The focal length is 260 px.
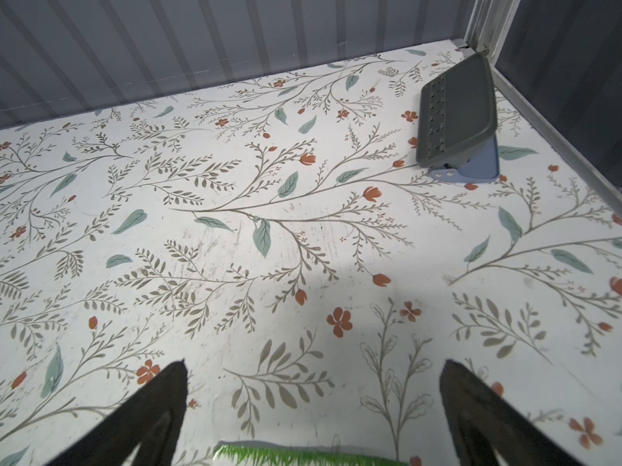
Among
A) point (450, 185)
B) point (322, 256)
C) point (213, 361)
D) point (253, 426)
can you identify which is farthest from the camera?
point (450, 185)

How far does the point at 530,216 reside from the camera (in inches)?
7.72

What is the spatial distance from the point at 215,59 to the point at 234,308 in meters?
0.362

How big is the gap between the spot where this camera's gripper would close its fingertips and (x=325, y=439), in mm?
71

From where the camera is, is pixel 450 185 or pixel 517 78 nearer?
pixel 450 185

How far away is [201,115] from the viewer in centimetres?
32.9

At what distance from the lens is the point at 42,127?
360mm

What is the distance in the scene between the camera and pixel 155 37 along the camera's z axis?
36.1 cm

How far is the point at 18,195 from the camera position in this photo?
287mm

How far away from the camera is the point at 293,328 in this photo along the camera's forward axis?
175 mm

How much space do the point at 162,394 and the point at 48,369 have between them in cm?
16.8

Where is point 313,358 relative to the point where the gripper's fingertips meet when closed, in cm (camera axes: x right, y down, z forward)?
(-0.1, 2.4, 6.8)

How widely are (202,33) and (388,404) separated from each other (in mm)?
452

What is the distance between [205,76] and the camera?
40.1 centimetres

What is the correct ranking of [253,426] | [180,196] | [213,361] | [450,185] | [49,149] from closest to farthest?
[253,426] → [213,361] → [450,185] → [180,196] → [49,149]

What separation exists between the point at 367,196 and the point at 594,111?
252mm

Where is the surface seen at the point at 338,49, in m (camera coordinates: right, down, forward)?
(0.043, -0.260, 0.390)

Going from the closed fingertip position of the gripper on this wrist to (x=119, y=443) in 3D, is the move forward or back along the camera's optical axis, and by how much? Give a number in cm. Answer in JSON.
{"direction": "back", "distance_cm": 3.0}

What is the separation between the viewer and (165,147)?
0.303 m

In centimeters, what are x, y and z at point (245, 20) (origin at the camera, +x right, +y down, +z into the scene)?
(-8.9, -27.0, 35.3)

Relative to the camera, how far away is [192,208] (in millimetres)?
245

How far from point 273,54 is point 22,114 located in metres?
0.393

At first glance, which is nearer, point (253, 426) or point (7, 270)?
point (253, 426)

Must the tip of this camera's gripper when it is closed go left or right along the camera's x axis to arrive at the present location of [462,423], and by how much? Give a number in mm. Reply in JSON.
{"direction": "right", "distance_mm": 46}

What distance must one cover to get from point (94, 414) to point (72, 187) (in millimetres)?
227

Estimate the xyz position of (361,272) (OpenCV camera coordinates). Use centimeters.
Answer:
(3.7, 2.6, 19.0)

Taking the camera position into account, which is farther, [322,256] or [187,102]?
[187,102]
